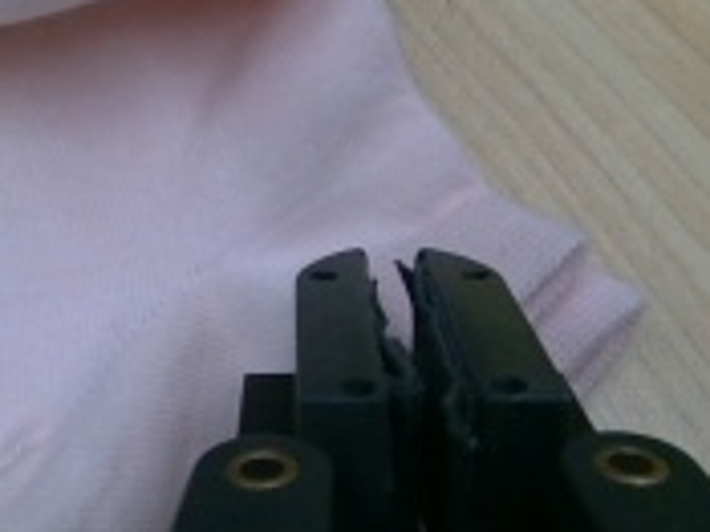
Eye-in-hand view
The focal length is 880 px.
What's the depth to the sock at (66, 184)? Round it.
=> 0.11 m
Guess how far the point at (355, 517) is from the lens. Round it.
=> 0.07 m
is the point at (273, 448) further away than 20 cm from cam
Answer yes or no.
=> No
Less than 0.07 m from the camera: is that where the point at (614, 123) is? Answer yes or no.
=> No
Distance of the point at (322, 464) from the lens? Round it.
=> 0.07 m
